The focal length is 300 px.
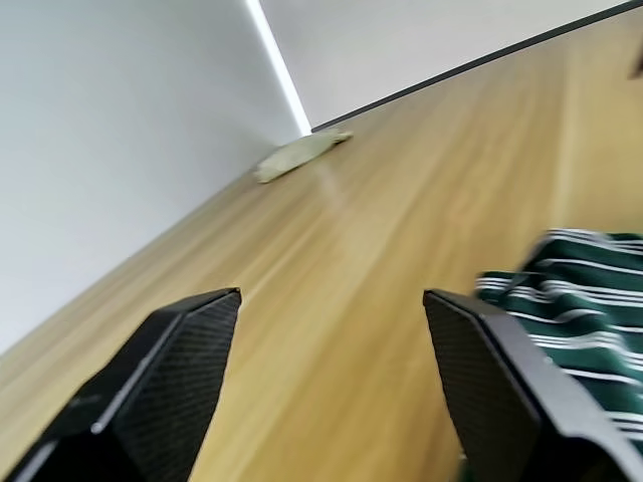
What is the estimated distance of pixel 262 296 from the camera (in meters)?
0.319

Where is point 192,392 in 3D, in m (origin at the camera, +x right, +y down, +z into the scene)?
(-0.031, 0.030, 0.070)

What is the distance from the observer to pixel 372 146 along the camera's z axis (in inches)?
23.11

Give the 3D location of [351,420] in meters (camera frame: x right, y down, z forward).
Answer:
(0.014, 0.091, 0.174)

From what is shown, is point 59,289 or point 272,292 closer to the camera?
point 272,292

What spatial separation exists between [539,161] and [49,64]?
807 millimetres

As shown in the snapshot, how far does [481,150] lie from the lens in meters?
0.368

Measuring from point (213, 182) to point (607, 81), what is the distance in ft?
2.521

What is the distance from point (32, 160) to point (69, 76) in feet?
0.575

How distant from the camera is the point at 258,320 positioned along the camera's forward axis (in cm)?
28.7

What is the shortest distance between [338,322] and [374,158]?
1.212 ft

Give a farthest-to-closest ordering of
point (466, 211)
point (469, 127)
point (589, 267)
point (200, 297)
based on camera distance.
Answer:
point (469, 127) → point (466, 211) → point (589, 267) → point (200, 297)

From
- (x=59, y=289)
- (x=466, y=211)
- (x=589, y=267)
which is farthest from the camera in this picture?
(x=59, y=289)

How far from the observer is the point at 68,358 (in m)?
0.401

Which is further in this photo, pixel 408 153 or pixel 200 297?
pixel 408 153

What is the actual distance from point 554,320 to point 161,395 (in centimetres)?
18.3

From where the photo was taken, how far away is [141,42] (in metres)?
0.648

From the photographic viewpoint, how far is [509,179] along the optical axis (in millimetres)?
293

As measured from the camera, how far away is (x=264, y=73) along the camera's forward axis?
2.776 ft

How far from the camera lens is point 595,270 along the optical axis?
0.170 metres

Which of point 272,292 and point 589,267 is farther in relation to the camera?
point 272,292

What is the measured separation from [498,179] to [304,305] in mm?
227

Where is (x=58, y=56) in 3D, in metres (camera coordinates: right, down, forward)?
(-0.502, -0.384, 0.558)
